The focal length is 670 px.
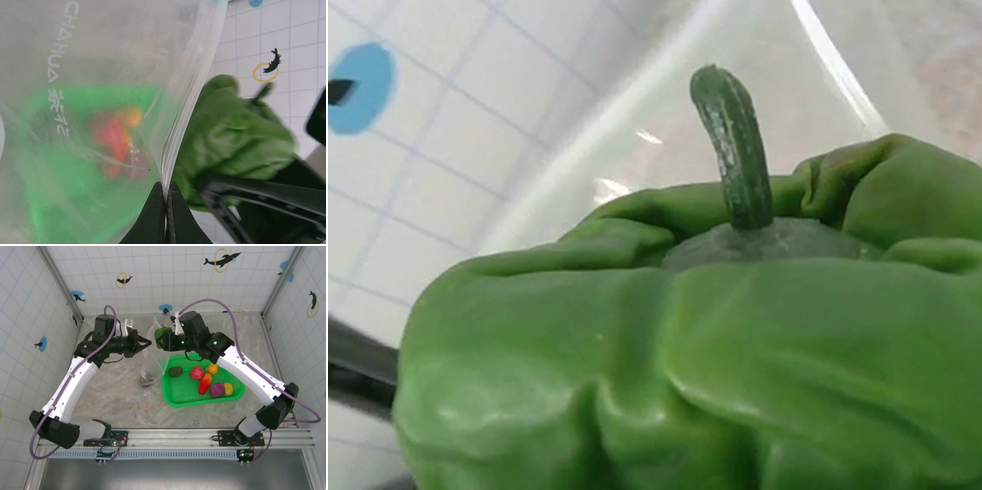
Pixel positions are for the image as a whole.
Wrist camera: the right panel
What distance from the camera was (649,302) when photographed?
64 millimetres

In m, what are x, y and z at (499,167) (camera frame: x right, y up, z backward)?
(-0.157, 0.078, -0.713)

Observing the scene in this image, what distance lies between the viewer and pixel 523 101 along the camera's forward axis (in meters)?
0.714

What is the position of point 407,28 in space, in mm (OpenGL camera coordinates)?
(-215, 190, -625)

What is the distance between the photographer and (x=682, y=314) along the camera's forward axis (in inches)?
2.44

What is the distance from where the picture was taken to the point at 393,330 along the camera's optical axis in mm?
677

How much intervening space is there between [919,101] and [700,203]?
1.415 feet

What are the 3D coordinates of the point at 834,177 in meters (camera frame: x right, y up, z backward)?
(0.025, 0.009, -0.090)

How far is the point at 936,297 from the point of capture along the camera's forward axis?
0.199ft

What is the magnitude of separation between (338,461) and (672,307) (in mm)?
710

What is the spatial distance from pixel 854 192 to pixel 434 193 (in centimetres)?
63.5

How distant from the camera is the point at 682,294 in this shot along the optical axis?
0.211 feet

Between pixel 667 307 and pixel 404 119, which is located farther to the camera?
pixel 404 119

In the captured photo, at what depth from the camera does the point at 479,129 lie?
690 mm

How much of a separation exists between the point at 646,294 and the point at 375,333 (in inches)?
26.08

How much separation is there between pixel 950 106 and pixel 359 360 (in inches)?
17.21

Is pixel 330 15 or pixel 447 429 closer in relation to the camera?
pixel 447 429

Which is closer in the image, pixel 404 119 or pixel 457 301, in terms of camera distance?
pixel 457 301

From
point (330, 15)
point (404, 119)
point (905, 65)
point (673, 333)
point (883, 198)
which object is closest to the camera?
point (673, 333)

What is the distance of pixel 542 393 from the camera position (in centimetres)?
6.1

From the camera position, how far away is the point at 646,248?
0.274 ft

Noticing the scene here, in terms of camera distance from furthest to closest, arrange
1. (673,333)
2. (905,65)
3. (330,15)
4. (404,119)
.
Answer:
(404,119) > (330,15) > (905,65) > (673,333)
